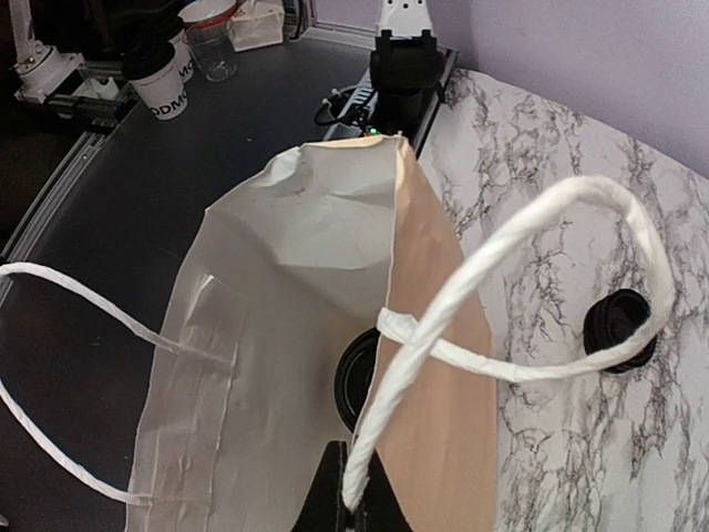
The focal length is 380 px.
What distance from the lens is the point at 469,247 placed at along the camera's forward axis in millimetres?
437

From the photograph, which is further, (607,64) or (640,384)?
(607,64)

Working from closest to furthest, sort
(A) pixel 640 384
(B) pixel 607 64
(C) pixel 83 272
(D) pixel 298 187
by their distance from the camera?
(D) pixel 298 187 → (A) pixel 640 384 → (C) pixel 83 272 → (B) pixel 607 64

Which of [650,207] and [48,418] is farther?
[650,207]

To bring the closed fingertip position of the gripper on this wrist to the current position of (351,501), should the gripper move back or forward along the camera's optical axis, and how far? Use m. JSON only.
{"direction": "back", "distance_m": 0.025}

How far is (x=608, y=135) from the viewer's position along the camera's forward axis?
51.9cm

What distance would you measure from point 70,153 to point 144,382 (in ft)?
1.503

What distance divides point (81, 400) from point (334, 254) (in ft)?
1.284

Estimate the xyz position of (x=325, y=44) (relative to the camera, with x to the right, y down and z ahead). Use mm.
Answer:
(-37, -398, 620)

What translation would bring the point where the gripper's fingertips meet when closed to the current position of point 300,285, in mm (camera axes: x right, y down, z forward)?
(-31, -37, 162)

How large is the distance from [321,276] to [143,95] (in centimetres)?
47.3

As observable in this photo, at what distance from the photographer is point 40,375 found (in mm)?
383

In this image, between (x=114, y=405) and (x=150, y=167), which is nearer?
(x=114, y=405)

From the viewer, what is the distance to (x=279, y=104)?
55.3cm

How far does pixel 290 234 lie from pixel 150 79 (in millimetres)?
442

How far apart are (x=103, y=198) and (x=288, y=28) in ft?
1.497

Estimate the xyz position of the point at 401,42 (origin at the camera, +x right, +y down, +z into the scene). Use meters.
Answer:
(0.064, -0.251, 0.383)

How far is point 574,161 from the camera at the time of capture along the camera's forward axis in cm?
49.3

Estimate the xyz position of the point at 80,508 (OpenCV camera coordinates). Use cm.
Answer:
(-31.7, 29.2, 31.4)

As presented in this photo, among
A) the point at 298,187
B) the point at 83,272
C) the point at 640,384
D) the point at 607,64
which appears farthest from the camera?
the point at 607,64

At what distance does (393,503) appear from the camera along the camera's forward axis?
6.4cm

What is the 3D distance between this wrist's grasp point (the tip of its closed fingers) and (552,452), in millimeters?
358

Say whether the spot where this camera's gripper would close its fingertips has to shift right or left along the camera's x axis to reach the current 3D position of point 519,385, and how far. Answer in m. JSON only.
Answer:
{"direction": "right", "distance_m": 0.184}

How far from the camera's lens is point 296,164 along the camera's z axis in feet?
0.544

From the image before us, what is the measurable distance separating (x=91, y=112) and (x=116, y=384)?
50.6cm

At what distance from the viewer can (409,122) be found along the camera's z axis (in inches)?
19.83

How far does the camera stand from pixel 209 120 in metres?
0.547
